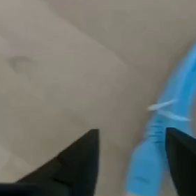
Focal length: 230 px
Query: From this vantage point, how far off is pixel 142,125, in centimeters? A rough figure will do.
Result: 14 cm
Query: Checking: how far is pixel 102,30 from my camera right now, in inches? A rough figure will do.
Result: 6 in
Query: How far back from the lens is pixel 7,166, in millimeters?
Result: 154 mm
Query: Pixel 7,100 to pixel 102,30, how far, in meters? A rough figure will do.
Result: 0.08 m
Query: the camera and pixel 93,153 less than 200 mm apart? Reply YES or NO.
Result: YES
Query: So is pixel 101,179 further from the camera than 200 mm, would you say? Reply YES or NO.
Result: NO
